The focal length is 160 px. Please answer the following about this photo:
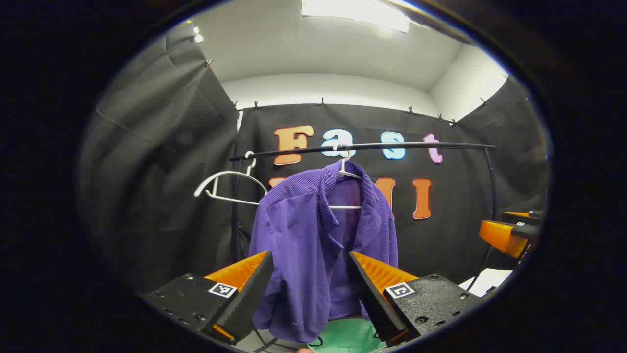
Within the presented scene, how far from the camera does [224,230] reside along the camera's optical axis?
0.811 metres

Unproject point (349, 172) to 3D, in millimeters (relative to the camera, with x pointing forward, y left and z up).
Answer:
(392, -93, 19)

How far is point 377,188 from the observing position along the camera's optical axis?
41.0 cm

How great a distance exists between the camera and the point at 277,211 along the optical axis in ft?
0.912

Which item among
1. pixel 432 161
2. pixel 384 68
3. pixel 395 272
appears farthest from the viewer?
pixel 384 68

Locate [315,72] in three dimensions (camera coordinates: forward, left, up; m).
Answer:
(1.743, -0.030, 1.733)

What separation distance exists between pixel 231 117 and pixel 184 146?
57.8 cm

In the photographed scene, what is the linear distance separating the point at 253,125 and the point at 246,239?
93.8 centimetres

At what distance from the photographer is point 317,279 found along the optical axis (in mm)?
264

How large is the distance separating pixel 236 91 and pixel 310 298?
2475 mm

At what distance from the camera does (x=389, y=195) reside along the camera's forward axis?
0.833 metres

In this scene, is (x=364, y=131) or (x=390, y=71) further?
(x=390, y=71)

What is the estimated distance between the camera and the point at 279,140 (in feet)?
3.298

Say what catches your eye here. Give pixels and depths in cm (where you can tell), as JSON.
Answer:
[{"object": "purple shirt", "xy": [319, 244], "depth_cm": 29.4}, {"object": "white hanger", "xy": [351, 175]}]

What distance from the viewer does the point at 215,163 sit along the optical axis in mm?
817

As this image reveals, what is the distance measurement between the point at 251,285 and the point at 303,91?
208.7cm

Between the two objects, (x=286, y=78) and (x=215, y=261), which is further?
(x=286, y=78)

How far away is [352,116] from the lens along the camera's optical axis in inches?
40.09
